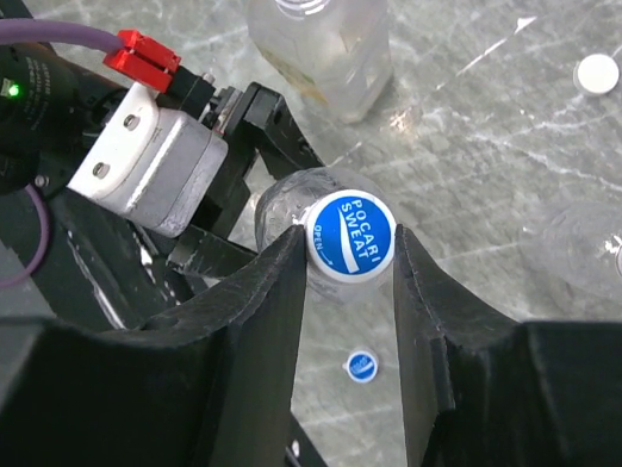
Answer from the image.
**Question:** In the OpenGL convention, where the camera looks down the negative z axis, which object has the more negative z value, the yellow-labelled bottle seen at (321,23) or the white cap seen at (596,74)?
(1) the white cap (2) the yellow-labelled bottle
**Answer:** 1

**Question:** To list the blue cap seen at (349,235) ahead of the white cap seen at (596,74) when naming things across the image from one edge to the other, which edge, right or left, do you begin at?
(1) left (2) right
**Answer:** 1

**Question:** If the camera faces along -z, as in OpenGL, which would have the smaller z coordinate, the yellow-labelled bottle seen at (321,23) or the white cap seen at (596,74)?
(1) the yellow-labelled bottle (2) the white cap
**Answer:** 2

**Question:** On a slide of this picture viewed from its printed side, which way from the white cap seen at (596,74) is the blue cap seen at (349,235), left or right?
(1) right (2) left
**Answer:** 2

